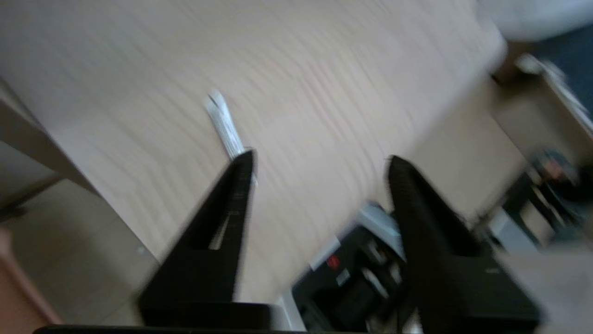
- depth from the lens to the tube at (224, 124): 233 millimetres.
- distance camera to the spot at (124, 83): 219 millimetres.
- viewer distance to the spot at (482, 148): 1413 millimetres.
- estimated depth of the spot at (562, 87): 1105 millimetres.
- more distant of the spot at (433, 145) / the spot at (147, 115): The spot at (433, 145).
